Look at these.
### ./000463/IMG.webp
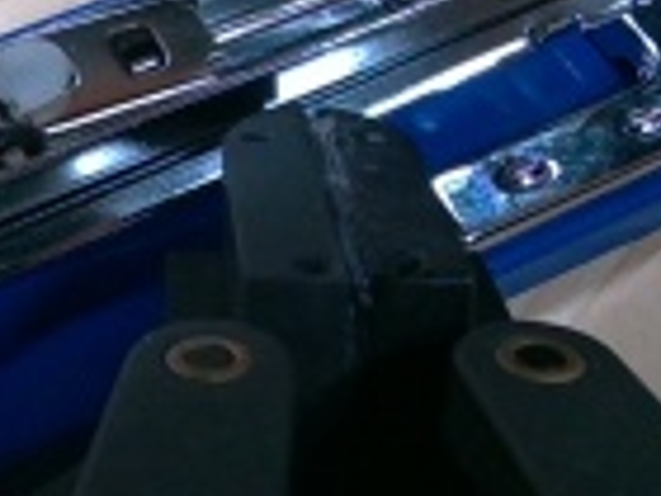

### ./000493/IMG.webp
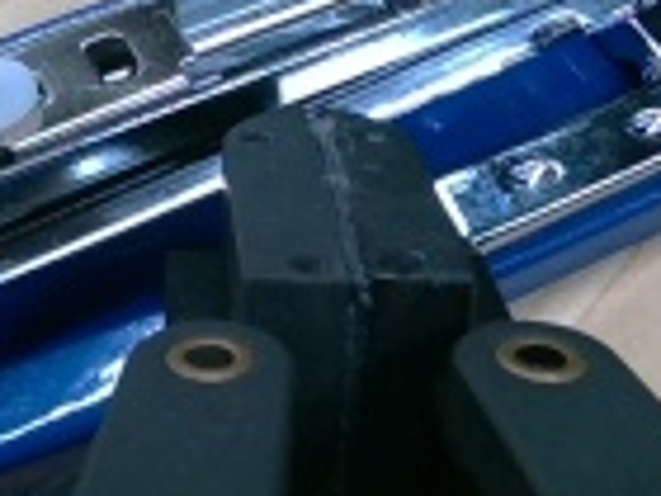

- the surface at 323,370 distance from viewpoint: 74 mm
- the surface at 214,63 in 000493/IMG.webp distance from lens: 103 mm
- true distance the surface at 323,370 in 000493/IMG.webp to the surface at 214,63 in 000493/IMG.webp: 41 mm
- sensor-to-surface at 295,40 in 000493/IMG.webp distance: 109 mm
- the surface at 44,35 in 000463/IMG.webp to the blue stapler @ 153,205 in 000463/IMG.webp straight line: 20 mm
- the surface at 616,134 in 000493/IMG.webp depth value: 122 mm
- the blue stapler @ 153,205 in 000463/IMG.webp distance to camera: 95 mm
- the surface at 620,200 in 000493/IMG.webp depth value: 123 mm
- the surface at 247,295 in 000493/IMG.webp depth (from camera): 71 mm
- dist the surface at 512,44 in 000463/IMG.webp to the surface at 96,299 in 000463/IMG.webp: 58 mm
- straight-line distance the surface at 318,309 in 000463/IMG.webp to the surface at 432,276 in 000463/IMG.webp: 8 mm
